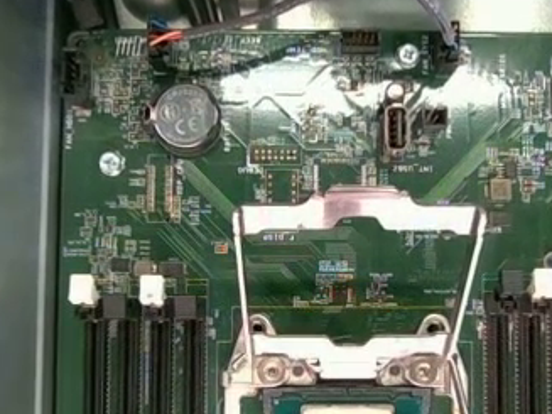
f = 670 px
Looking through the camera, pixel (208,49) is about 9 inches away.
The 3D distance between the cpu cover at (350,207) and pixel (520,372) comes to 3 inches.
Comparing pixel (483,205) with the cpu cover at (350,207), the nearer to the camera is the cpu cover at (350,207).
